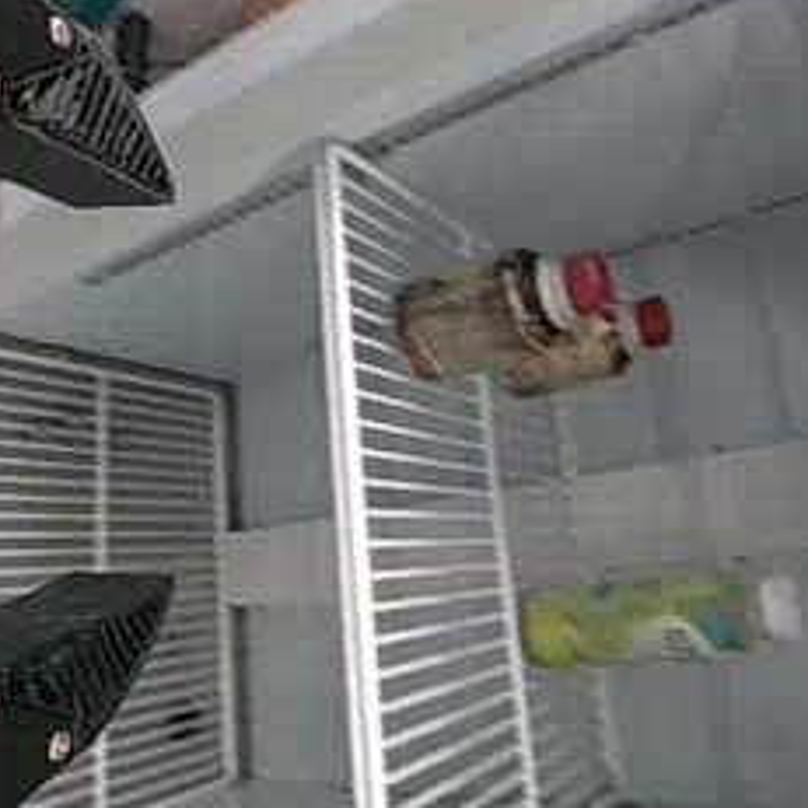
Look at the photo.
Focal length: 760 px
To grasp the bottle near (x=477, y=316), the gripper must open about 5.7 centimetres.
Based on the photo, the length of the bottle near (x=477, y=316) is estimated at 12.8 centimetres.
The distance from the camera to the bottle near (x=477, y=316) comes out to 43.7 centimetres.
